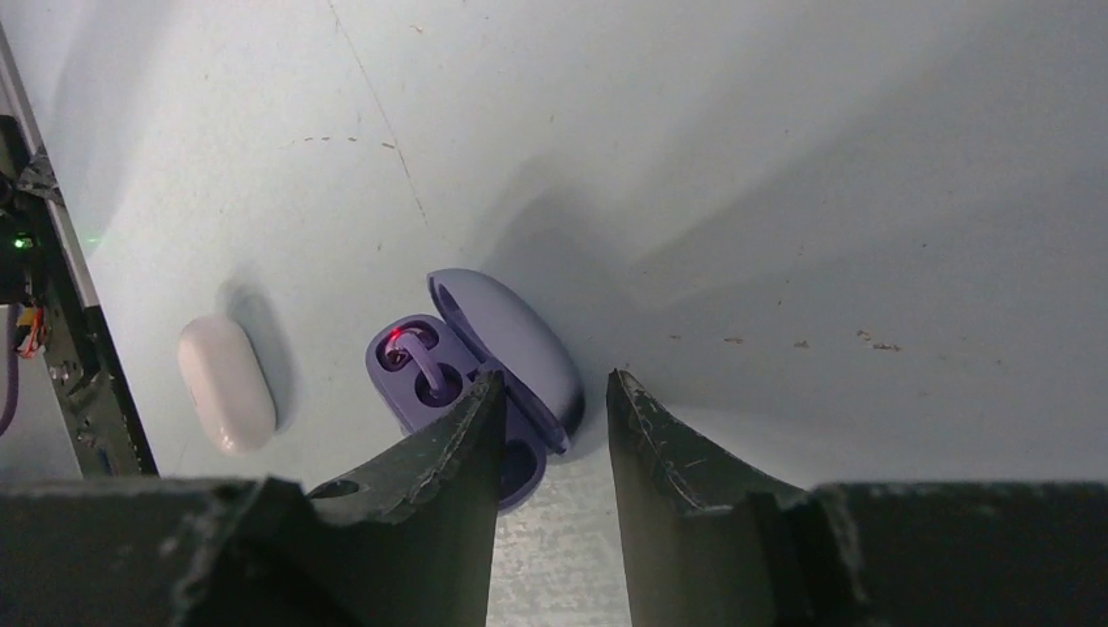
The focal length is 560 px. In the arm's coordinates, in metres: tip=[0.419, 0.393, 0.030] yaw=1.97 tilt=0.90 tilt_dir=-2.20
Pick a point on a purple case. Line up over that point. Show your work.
Purple case: pixel (494, 336)
Spot straight below the gripper: (556, 380)
Gap right in the picture: about -0.011 m
Gap up in the picture: about 0.012 m
Picture right, in the arm's axes = (cos(yaw), sin(yaw)) = (cos(1.97), sin(1.97)) = (-0.389, 0.921)
Picture up, in the arm's axes = (-sin(yaw), cos(yaw)) = (-0.921, -0.389)
Move = gap right * picture right + gap up * picture up = -0.011 * (-0.389, 0.921) + 0.012 * (-0.921, -0.389) = (-0.007, -0.015) m
New position = tip + move = (0.419, 0.393) + (-0.007, -0.015) = (0.412, 0.378) m
Length of the move = sqrt((-0.007)^2 + (-0.015)^2) = 0.017 m
Lined up already (within 0.02 m)? 0.017 < 0.02, so yes
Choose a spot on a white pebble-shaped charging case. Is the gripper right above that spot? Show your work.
White pebble-shaped charging case: pixel (217, 359)
Spot straight below the gripper: (556, 380)
Gap right in the picture: about -0.176 m
Gap up in the picture: about -0.016 m, after correcting for the viewing angle (in raw pixels, the point is above the landing spot)
Picture right, in the arm's axes = (cos(yaw), sin(yaw)) = (cos(1.97), sin(1.97)) = (-0.389, 0.921)
Picture up, in the arm's axes = (-sin(yaw), cos(yaw)) = (-0.921, -0.389)
Move = gap right * picture right + gap up * picture up = -0.176 * (-0.389, 0.921) + (-0.016) * (-0.921, -0.389) = (0.083, -0.156) m
New position = tip + move = (0.419, 0.393) + (0.083, -0.156) = (0.502, 0.237) m
Length of the move = sqrt(0.083^2 + (-0.156)^2) = 0.177 m
Lined up (within 0.02 m)? 0.177 >= 0.02, so no
